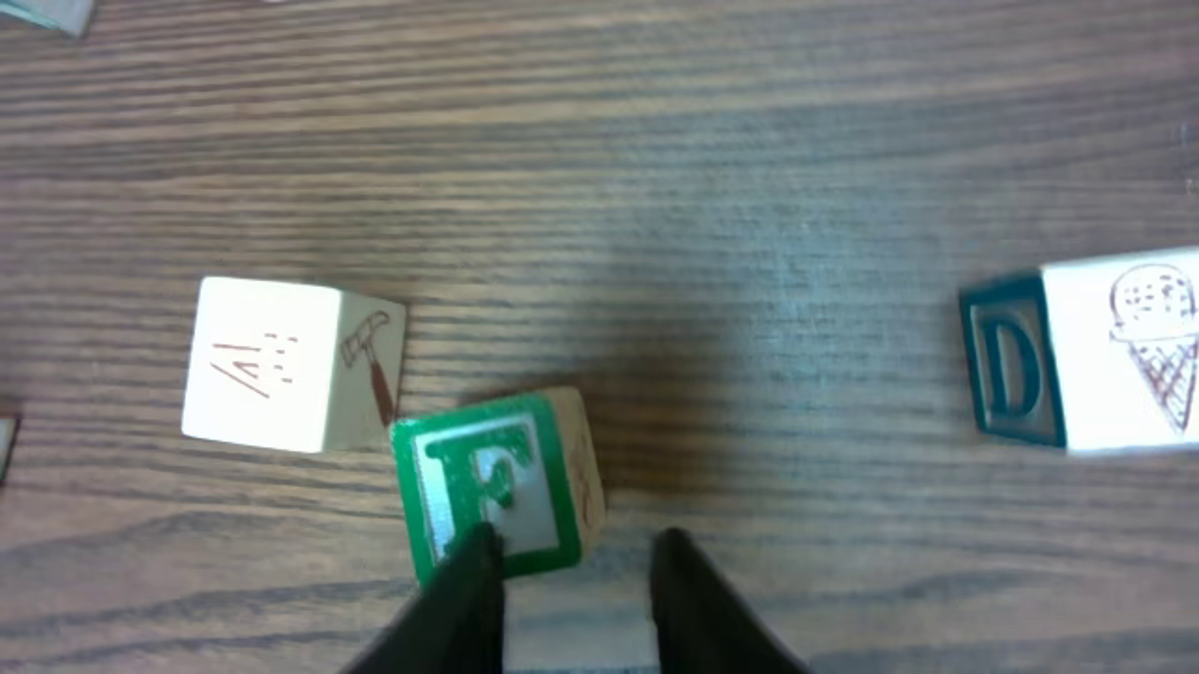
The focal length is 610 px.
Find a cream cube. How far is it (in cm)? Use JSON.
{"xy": [296, 345], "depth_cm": 11.1}
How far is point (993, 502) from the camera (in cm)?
12.1
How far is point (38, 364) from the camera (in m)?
0.154
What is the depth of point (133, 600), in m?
0.146
